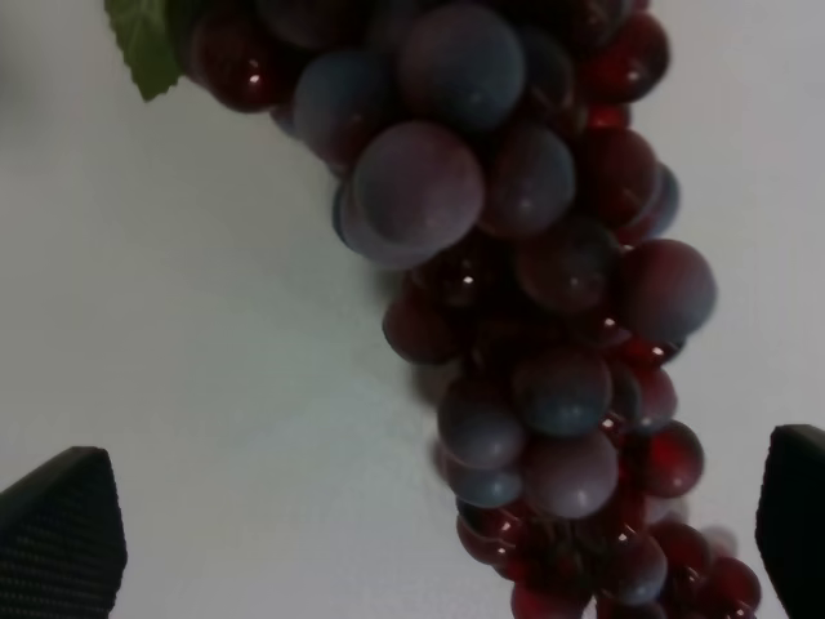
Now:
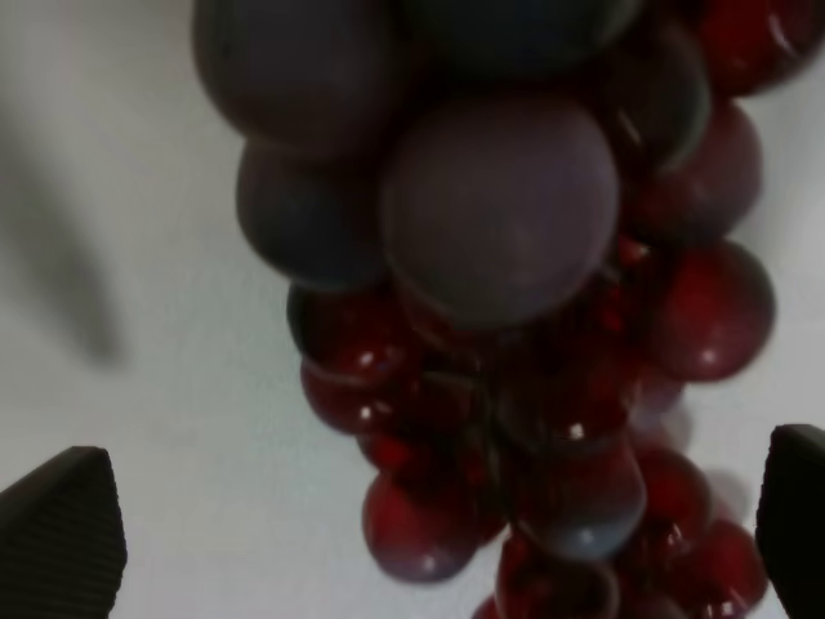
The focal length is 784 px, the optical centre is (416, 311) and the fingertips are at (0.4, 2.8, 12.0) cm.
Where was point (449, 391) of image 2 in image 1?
[544, 527]
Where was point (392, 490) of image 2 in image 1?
[525, 591]
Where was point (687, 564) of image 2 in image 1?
[706, 590]
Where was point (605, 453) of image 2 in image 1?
[639, 544]
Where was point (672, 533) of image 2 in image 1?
[691, 574]
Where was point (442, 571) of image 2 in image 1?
out of view
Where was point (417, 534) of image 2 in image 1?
[543, 610]
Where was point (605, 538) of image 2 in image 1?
[651, 588]
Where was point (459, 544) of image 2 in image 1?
[570, 612]
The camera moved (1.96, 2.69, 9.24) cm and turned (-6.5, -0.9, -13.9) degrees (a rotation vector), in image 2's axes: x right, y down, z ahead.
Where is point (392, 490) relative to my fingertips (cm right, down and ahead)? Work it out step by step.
Match in image 1: (525, 591)
Lens distortion: small
With the camera's turn undone = (525, 591) rotated by (6.5, 0.9, 13.9) degrees = (476, 514)
Shift in x = 476 − 392 = 84 px
Pixels from centre = 476 − 416 = 60 px
Depth = (focal length × move right − pixels from centre × move ahead) / shift = (784 × 1.96 − 60 × 9.24) / 84 = (1536.64 − 554.4) / 84 = 982.24 / 84 = 11.7 cm
Right of the camera = (x − centre x) × depth / focal length = (392 − 416) × 11.7 / 784 = -0.4 cm
Down from the camera = (y − centre y) × depth / focal length = (490 − 311) × 11.7 / 784 = 2.7 cm
Offset = (right, down, depth) − fingertips = (-0.4, 2.7, 11.7) − (0.4, 2.8, 12.0) = (-0.8, -0.1, -0.3) cm
Between the fingers? yes
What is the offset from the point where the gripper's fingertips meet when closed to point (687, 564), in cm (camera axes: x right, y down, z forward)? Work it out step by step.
Match in image 1: (706, 590)
Lens distortion: small
With the camera's turn undone = (706, 590) rotated by (6.5, 0.9, 13.9) degrees = (646, 555)
Shift in x = 646 − 687 = -41 px
Pixels from centre = 646 − 416 = 230 px
Depth = (focal length × move right − pixels from centre × move ahead) / shift = (784 × 1.96 − 230 × 9.24) / (-41) = (1536.64 − 2125.2) / (-41) = -588.56 / (-41) = 14.4 cm
Right of the camera = (x − centre x) × depth / focal length = (687 − 416) × 14.4 / 784 = 5.0 cm
Down from the camera = (y − centre y) × depth / focal length = (564 − 311) × 14.4 / 784 = 4.6 cm
Offset = (right, down, depth) − fingertips = (5.0, 4.6, 14.4) − (0.4, 2.8, 12.0) = (4.6, 1.8, 2.4) cm
Between the fingers? no
